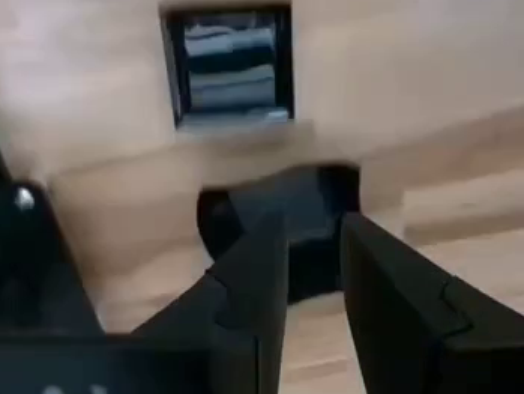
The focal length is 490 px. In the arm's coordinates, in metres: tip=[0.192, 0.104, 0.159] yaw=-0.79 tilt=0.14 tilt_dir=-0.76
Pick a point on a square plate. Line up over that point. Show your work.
Square plate: pixel (231, 62)
Where the gripper would land: (255, 88)
Gap right in the image ≈ -0.012 m
Gap up in the image ≈ 0.015 m
Image right, in the arm's axes = (cos(yaw), sin(yaw)) = (cos(-0.79), sin(-0.79)) = (0.704, -0.710)
Image up, in the arm's axes = (-sin(yaw), cos(yaw)) = (0.710, 0.704)
Move = gap right · image right + gap up · image up = -0.012 · (0.704, -0.710) + 0.015 · (0.710, 0.704) = (0.002, 0.019) m
Goal = tip + move = (0.192, 0.104) + (0.002, 0.019) = (0.194, 0.123) m
Length of the move = √(0.002² + 0.019²) = 0.019 m
Lined up to begin with (within 0.02 m)? 0.019 < 0.02, so yes
